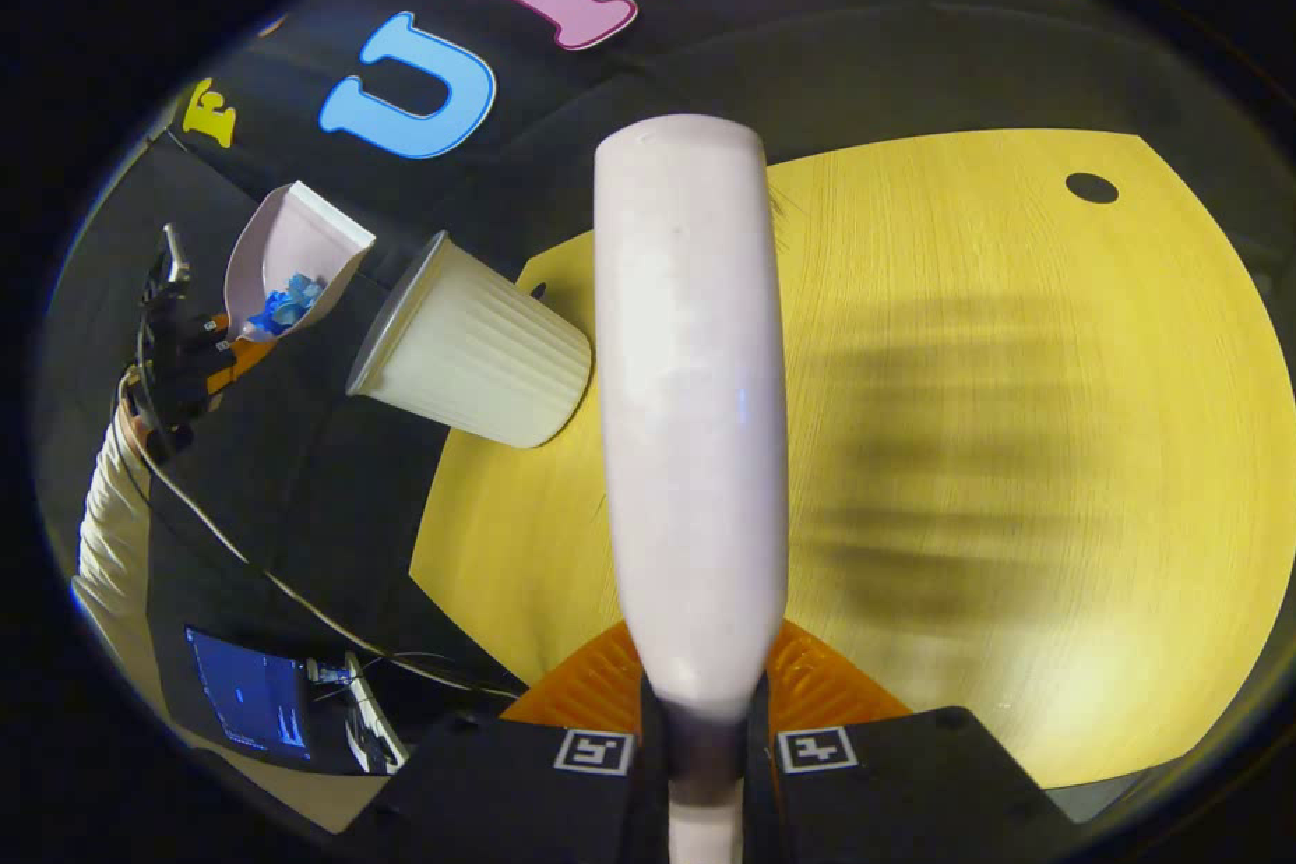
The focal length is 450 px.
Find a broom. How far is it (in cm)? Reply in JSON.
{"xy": [690, 409], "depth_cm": 8.9}
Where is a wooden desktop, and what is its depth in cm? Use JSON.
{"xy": [1053, 479], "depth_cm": 20.9}
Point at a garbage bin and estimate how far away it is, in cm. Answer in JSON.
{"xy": [474, 346], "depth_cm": 41.0}
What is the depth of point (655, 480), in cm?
9.2
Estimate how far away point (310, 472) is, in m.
0.703
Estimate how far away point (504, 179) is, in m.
0.619
